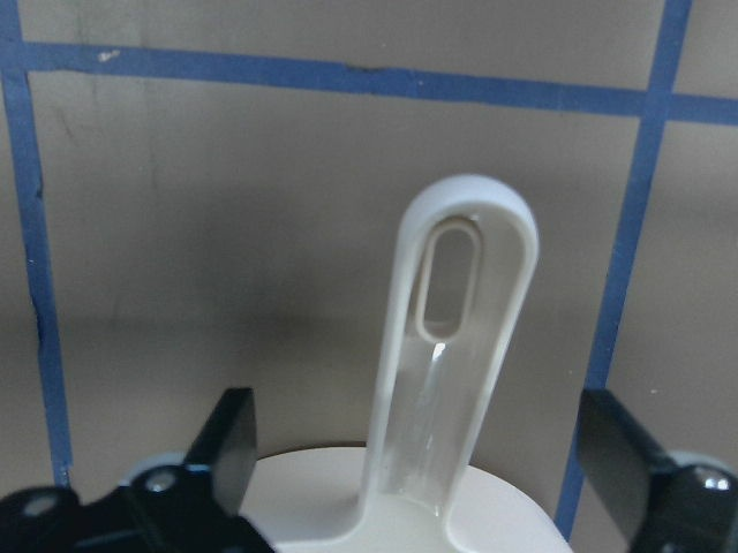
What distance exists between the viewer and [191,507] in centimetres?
9.1

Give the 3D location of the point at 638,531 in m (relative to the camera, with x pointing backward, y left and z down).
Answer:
(-0.097, -0.048, 0.047)

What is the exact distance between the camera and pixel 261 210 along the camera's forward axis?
0.207m

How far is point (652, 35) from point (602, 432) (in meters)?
0.148

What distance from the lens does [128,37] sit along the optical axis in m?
0.190

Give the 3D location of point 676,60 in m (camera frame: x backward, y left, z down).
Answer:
(-0.195, -0.111, -0.079)

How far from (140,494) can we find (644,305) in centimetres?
20.0

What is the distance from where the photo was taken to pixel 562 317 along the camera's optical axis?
221mm

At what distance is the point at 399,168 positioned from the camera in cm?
20.4

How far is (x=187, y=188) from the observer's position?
0.205 m

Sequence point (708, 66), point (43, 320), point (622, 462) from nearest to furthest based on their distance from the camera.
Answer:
1. point (622, 462)
2. point (708, 66)
3. point (43, 320)

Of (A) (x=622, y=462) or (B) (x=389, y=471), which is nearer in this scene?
(A) (x=622, y=462)

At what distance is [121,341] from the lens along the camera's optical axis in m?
0.221

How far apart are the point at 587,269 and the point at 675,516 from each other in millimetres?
135

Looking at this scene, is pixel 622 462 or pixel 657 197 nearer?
pixel 622 462

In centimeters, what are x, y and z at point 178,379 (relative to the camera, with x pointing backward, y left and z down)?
(-22.6, 8.3, 4.4)

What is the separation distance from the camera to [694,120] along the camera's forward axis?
201 mm

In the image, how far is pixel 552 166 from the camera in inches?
8.04

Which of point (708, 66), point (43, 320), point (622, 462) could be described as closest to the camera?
point (622, 462)

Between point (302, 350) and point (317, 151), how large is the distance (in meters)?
0.082

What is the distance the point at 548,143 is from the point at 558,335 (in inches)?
3.11

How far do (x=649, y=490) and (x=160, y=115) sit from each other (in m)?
0.191

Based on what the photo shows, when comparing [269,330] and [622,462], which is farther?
[269,330]
